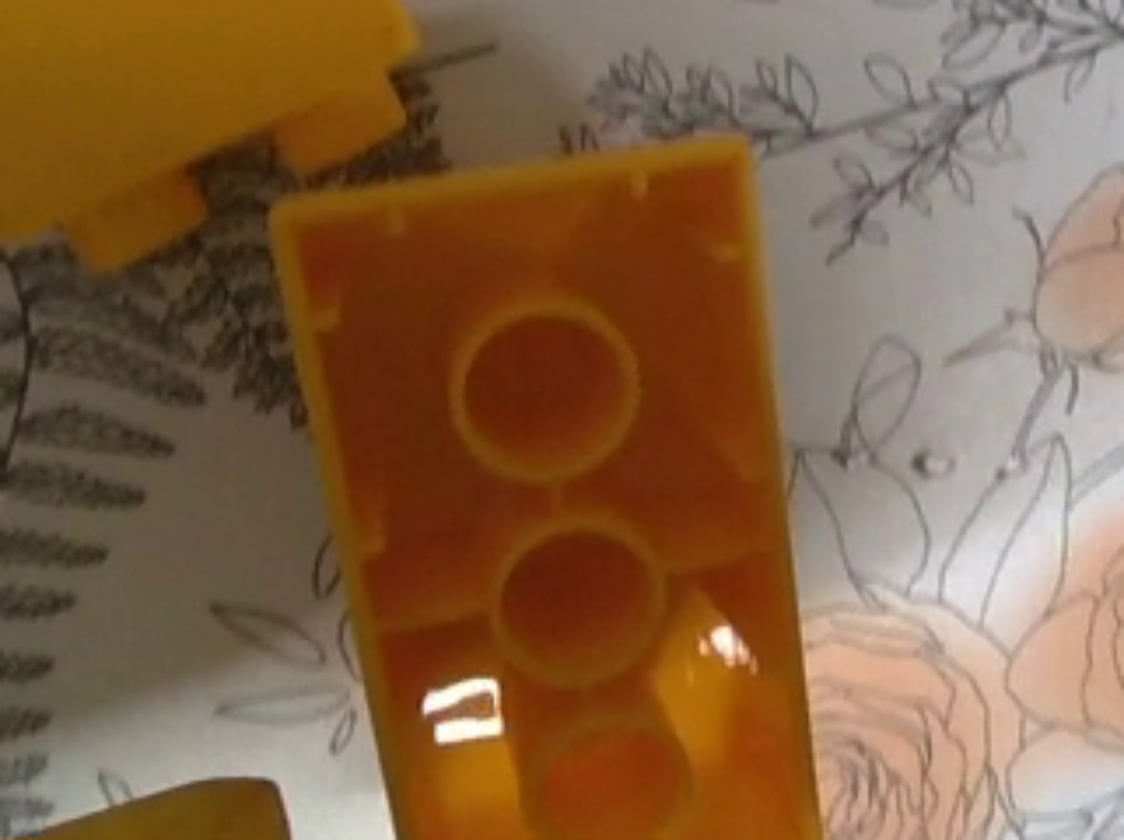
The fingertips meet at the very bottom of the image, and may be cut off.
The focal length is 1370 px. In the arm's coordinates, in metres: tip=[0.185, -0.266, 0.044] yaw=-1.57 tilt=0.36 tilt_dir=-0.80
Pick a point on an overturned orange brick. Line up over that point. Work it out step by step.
Overturned orange brick: at (569, 579)
Where the gripper would land: (686, 759)
Offset right in the image ≈ -0.008 m
Offset up in the image ≈ 0.015 m
Image right, in the arm's axes = (cos(yaw), sin(yaw)) = (cos(-1.57), sin(-1.57)) = (0.001, -1.000)
Image up, in the arm's axes = (-sin(yaw), cos(yaw)) = (1.000, 0.001)
Move = offset right * image right + offset up * image up = -0.008 * (0.001, -1.000) + 0.015 * (1.000, 0.001) = (0.015, 0.008) m
Goal = tip + move = (0.185, -0.266) + (0.015, 0.008) = (0.200, -0.258) m
Length of the move = sqrt(0.015^2 + 0.008^2) = 0.017 m
Lined up before the move (within 0.02 m)? 0.017 < 0.02, so yes
